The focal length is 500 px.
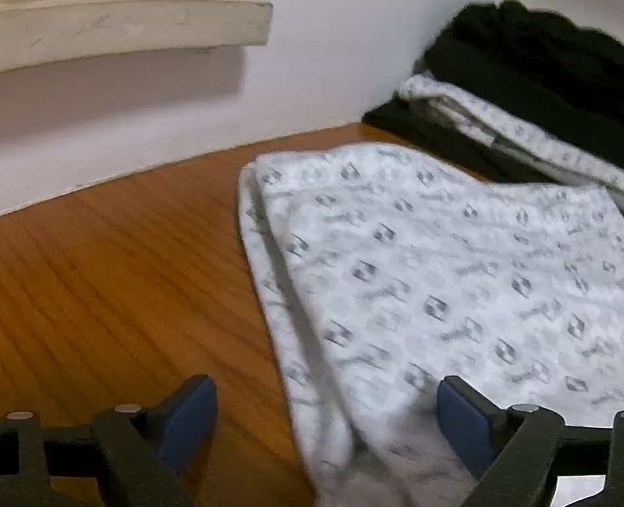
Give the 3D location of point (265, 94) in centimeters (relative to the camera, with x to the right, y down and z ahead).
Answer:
(-3.4, -11.6, 35.2)

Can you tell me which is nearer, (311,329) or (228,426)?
(228,426)

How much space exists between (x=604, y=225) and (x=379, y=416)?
0.774 ft

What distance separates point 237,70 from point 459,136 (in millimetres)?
240

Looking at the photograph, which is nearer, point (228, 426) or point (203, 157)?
point (228, 426)

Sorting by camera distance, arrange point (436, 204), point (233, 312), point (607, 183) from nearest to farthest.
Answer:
point (233, 312), point (436, 204), point (607, 183)

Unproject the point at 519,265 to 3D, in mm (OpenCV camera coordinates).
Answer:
(95, 5, 217)

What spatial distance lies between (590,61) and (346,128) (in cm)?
24.4

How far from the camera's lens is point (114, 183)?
0.903 ft

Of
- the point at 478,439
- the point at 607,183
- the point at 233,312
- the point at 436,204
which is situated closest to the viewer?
the point at 478,439

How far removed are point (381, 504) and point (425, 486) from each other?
0.043 ft

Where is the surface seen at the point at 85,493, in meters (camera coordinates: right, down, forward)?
(-0.063, 0.065, 0.116)

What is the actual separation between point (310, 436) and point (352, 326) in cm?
4.1

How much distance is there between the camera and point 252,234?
0.235 metres

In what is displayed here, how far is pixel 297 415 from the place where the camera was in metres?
0.157

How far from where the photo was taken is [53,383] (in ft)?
0.495

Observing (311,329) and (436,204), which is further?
(436,204)

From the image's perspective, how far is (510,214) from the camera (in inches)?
10.29

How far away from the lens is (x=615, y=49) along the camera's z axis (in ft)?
1.308

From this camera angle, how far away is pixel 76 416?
0.467ft

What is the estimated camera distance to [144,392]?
158 mm

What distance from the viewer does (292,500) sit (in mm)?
134

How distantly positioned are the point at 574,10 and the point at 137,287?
69.8 centimetres
